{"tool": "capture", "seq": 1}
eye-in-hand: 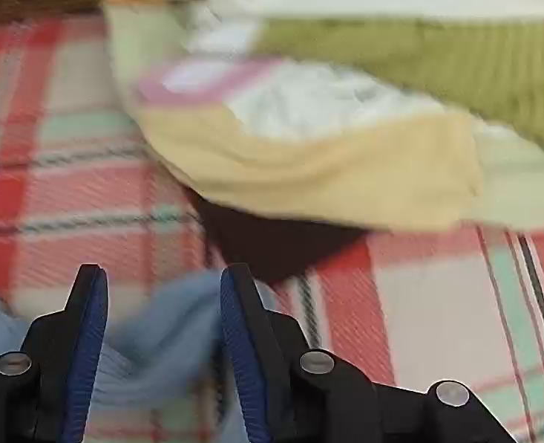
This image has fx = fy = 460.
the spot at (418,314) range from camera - 10.2 inches
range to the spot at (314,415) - 3.1 inches
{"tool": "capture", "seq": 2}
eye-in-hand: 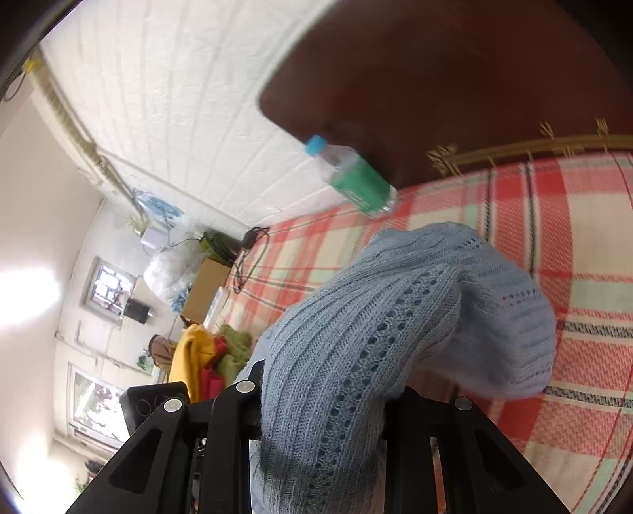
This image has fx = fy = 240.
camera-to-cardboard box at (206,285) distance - 42.7 inches
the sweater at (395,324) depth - 2.8 inches
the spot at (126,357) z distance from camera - 67.3 inches
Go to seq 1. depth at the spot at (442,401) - 3.1 inches
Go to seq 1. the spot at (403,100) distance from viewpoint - 11.1 inches
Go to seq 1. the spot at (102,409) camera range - 8.1 inches
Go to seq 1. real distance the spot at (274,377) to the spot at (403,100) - 9.3 inches
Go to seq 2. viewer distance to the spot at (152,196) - 38.7 inches
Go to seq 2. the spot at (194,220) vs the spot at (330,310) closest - the spot at (330,310)
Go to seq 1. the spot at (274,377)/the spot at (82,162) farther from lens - the spot at (82,162)
